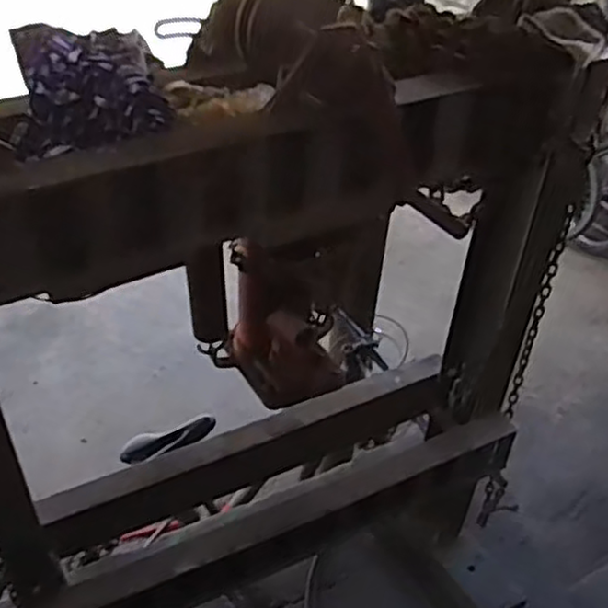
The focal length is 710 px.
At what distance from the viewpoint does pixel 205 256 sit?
40.32 inches

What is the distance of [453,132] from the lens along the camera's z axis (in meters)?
1.022

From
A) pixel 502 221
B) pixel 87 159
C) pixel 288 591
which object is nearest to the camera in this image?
pixel 87 159

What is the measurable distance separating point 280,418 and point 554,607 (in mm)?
911

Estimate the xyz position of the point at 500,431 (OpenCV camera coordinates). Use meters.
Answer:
(0.429, 0.287, 1.596)

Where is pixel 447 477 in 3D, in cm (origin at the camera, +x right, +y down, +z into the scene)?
(31.8, 39.4, 160.3)

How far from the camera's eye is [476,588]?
1.844 meters

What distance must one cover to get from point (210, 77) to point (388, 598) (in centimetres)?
141.7

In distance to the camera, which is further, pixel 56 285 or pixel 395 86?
pixel 395 86

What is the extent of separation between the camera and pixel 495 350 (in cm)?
150.3

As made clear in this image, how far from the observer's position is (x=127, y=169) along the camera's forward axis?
0.774 metres

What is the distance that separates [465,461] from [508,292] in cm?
40.6

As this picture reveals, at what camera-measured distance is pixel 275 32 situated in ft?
3.046

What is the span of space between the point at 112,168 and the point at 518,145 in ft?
1.940

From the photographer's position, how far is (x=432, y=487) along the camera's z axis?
159.5 cm

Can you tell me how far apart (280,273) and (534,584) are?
1321mm

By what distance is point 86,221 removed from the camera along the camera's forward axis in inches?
31.05

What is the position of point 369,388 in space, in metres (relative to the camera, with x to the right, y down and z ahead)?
(0.147, 0.200, 1.658)

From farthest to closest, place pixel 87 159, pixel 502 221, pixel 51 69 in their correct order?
pixel 502 221 → pixel 51 69 → pixel 87 159

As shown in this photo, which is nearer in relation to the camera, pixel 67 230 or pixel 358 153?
pixel 67 230

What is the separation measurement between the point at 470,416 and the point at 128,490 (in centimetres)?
77.7

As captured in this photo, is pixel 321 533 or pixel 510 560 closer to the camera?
pixel 321 533

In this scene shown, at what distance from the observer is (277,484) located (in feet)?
8.089
